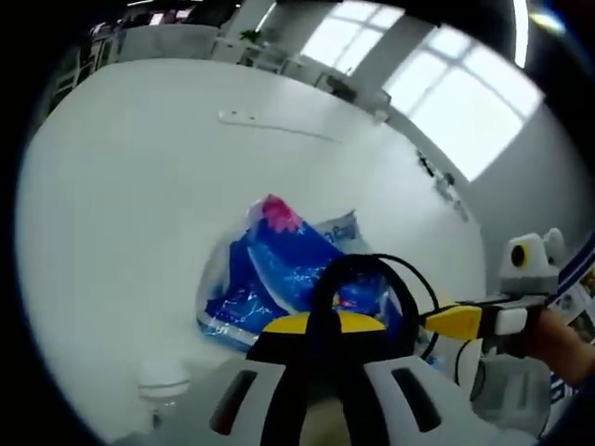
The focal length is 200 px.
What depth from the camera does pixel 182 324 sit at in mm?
90

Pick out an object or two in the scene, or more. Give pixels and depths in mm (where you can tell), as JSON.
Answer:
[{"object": "white tabletop", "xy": [139, 186]}, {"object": "blue plastic package", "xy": [279, 279], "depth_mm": 119}]

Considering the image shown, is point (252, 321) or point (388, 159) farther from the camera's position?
point (388, 159)

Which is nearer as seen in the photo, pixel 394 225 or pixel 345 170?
pixel 394 225

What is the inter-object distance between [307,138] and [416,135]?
7.730 ft

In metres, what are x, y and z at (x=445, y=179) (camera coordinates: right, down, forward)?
(1.031, -0.394, 1.305)

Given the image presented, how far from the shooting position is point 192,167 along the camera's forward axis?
16.4 cm

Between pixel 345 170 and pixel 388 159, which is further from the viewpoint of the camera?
pixel 388 159

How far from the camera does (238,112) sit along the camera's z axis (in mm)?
279

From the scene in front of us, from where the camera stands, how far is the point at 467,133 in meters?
1.592

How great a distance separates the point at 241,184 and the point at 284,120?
0.767ft

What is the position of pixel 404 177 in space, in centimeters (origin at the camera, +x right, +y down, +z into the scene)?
(27.0, -16.0, 55.1)

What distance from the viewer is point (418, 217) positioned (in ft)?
1.307

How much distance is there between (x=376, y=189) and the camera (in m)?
0.355

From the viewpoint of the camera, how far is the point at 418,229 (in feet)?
1.179

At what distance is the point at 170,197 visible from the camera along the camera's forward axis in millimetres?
134

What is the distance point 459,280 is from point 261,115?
0.534 metres

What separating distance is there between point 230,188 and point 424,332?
257 millimetres
